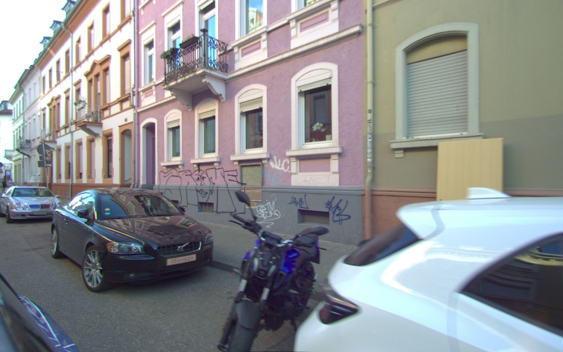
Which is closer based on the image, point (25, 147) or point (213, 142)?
point (213, 142)

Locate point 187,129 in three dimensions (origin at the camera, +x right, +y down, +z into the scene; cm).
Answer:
(-311, -153, 1021)

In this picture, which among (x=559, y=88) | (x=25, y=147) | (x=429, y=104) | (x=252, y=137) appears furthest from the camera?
(x=25, y=147)

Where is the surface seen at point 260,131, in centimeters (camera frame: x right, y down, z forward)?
(-52, -131, 901)

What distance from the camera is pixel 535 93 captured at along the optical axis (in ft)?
13.5

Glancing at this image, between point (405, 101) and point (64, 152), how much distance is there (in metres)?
24.3

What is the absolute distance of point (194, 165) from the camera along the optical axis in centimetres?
982

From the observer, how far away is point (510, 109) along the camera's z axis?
4.33 metres

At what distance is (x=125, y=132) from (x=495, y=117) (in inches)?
580

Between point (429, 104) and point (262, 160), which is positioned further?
point (262, 160)

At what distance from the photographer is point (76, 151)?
19545 millimetres

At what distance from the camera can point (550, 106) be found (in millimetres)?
4039

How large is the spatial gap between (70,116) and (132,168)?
11089 millimetres

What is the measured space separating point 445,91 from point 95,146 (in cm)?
1774

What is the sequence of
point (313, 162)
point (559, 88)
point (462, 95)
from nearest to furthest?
point (559, 88) → point (462, 95) → point (313, 162)

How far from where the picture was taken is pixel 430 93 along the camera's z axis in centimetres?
517

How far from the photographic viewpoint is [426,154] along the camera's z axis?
16.8 ft

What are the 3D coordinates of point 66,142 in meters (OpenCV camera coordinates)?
(-15.28, -2.30, 21.18)

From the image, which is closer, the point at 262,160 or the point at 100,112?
the point at 262,160

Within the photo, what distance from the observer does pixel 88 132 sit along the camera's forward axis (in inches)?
652

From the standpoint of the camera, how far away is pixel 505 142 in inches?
168

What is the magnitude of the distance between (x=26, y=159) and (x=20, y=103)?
27.9ft

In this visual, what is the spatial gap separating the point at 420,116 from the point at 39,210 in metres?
13.1
